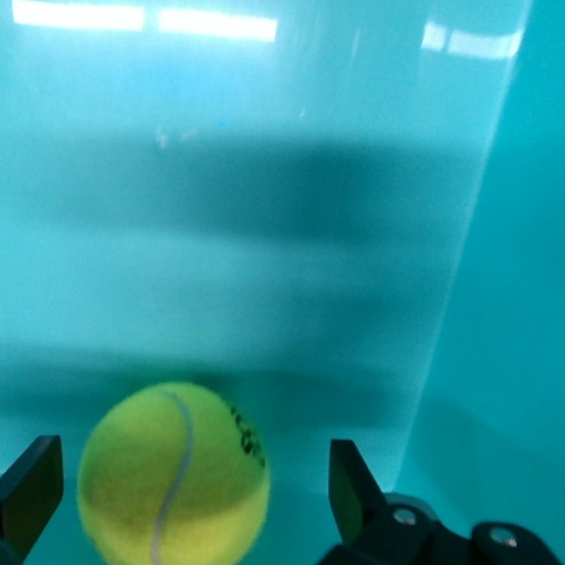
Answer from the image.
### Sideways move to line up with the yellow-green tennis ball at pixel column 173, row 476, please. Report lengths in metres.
left: 0.007 m

